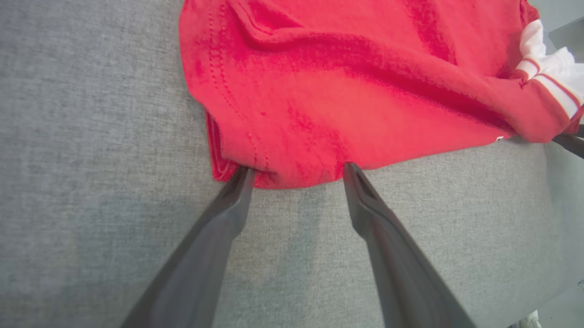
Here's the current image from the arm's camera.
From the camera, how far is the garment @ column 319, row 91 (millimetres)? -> I'd estimate 124mm.
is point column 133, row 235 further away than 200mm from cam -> Nope.
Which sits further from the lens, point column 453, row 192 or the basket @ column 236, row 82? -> I'd need a view that shows the basket, and this one doesn't.
